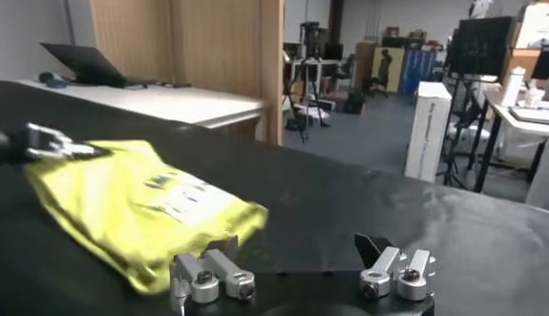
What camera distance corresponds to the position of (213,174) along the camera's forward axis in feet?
2.058

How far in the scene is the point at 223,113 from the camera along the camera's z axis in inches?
48.40

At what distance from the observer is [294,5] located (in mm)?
6203

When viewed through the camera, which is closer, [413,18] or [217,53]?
[217,53]

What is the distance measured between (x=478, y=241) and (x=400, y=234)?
4.37 inches

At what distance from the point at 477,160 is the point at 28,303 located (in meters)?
3.473

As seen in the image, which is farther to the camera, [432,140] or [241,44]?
[241,44]

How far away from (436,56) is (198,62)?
5537mm

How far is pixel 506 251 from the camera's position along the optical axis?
0.417 metres

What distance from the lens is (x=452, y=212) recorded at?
0.517 meters

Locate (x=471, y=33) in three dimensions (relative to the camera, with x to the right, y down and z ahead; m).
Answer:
(1.241, -0.782, 1.962)

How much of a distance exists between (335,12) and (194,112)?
20.226 ft

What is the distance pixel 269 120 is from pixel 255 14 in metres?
0.617

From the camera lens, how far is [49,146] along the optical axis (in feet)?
1.328

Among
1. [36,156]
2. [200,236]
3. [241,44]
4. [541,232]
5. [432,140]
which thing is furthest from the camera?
[241,44]

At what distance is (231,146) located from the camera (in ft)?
2.601

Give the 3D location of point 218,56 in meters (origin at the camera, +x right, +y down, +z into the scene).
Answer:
(-0.322, -0.577, 1.825)

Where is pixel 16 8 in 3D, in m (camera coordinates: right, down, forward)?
(-2.122, -1.231, 2.666)

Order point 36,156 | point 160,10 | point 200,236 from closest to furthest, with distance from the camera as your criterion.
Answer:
point 200,236 → point 36,156 → point 160,10

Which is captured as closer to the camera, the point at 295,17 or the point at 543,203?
the point at 543,203

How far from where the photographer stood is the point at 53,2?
2.862 metres

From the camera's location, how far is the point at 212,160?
2.280 ft

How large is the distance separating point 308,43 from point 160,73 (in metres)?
2.614
